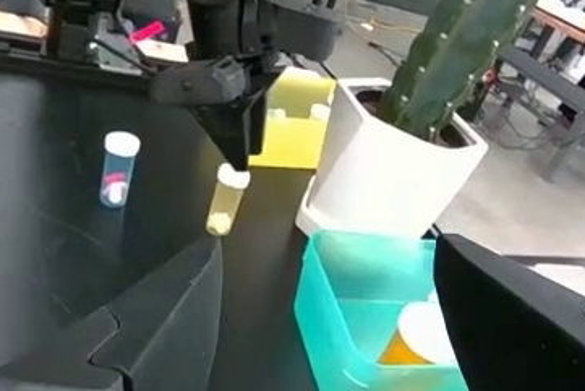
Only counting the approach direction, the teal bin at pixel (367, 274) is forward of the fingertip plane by 278 millimetres.
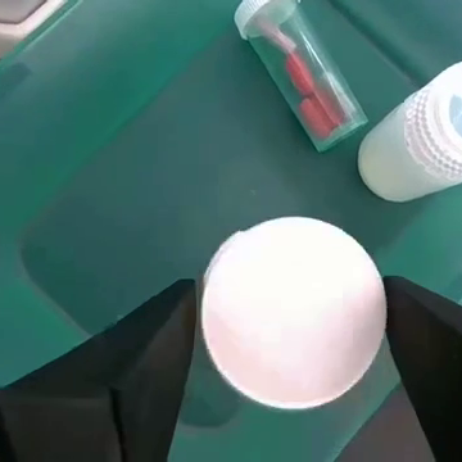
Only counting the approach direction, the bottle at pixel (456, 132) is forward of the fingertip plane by 21 millimetres.
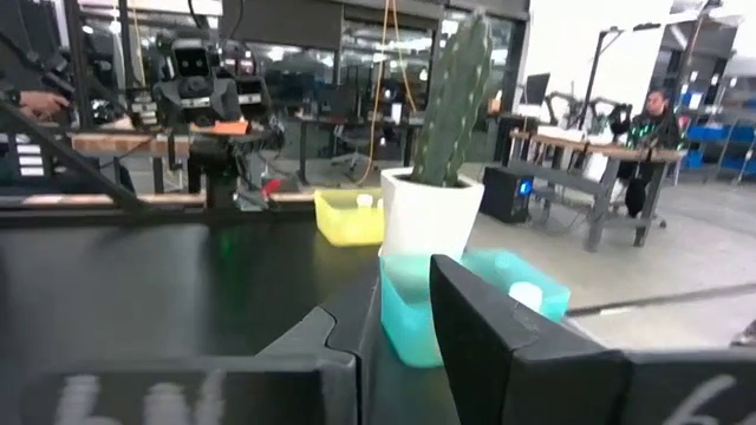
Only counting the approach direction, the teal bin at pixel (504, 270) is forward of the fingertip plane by 322 millimetres.
